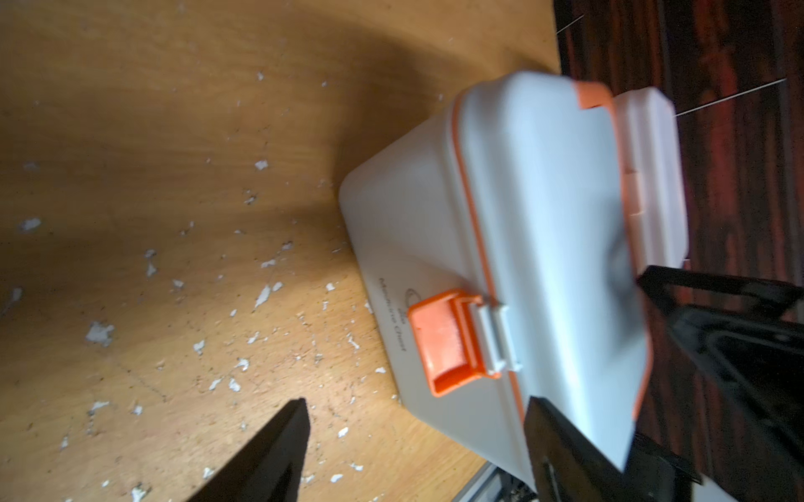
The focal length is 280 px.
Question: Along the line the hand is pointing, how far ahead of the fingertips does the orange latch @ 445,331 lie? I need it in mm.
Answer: ~50 mm.

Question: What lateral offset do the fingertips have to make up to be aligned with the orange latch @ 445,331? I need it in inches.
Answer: Right 0.7 in.

